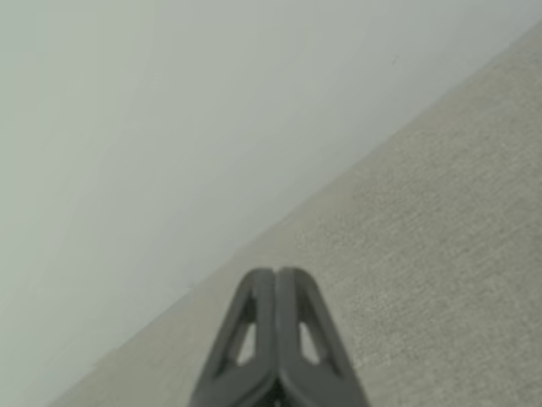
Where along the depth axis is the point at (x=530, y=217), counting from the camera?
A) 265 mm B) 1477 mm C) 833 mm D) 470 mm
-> A) 265 mm
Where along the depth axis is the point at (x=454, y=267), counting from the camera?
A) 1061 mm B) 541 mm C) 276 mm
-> C) 276 mm
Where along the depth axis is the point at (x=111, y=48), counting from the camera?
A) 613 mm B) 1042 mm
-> A) 613 mm
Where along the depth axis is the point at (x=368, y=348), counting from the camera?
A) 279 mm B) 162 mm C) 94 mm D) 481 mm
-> A) 279 mm
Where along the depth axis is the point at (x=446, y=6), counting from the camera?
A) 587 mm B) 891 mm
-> A) 587 mm
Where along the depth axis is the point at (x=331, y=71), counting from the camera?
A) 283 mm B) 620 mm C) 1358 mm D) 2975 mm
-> B) 620 mm
